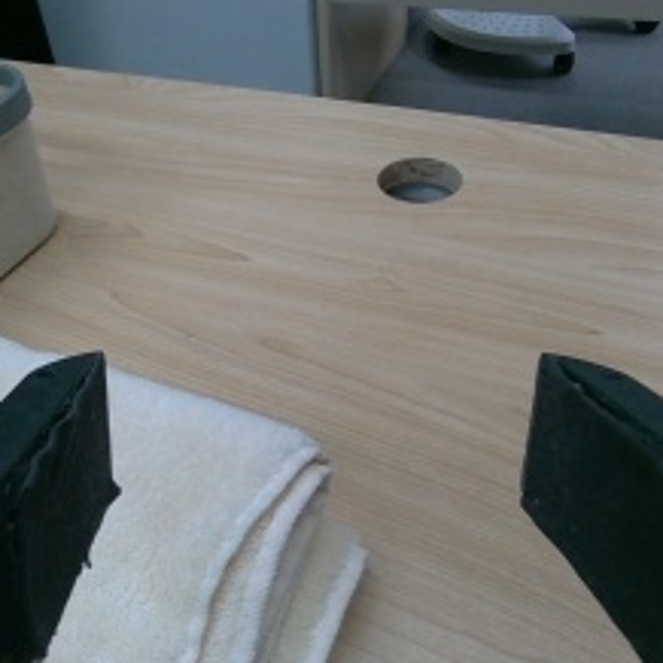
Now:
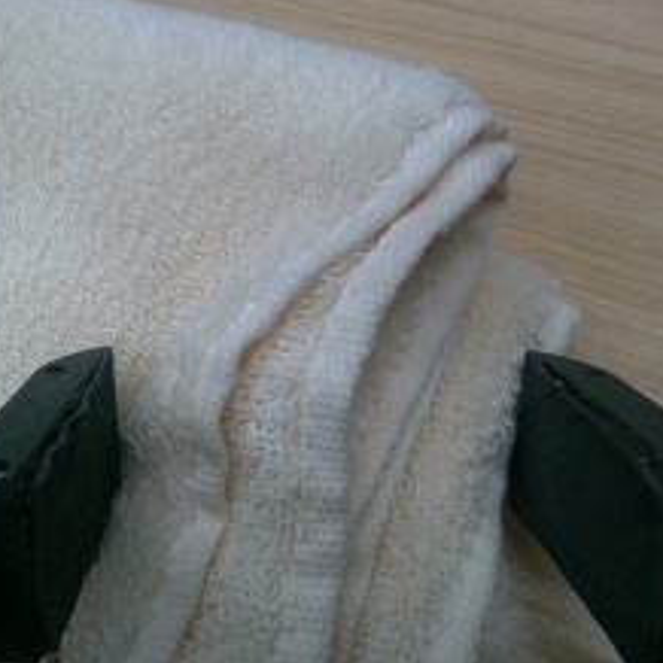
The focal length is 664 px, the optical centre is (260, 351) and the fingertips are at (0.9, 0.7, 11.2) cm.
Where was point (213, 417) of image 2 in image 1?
[206, 597]
